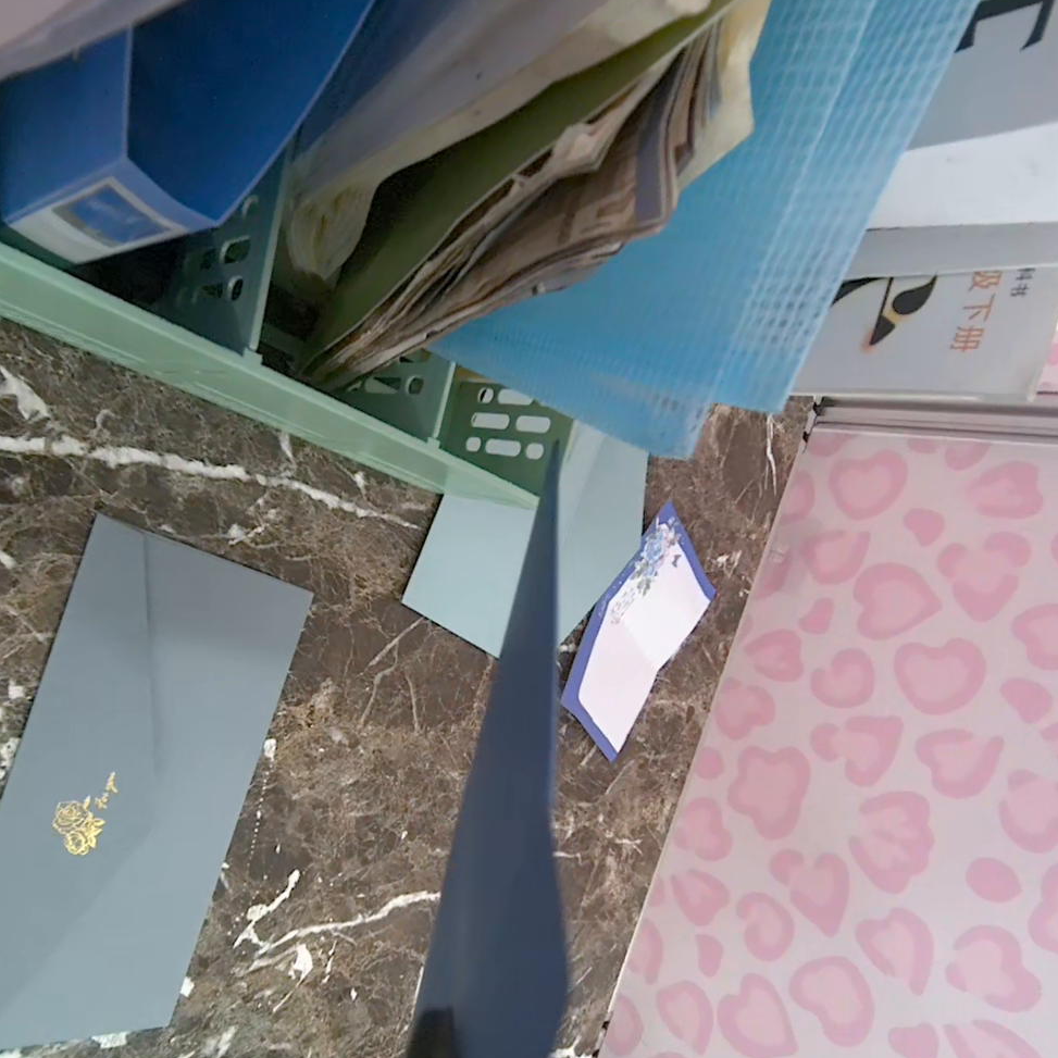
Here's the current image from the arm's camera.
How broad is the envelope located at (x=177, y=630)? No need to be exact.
Approximately 0.11 meters
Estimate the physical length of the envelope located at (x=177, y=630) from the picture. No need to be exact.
Approximately 0.22 meters
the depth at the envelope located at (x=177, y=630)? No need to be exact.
Approximately 0.33 meters
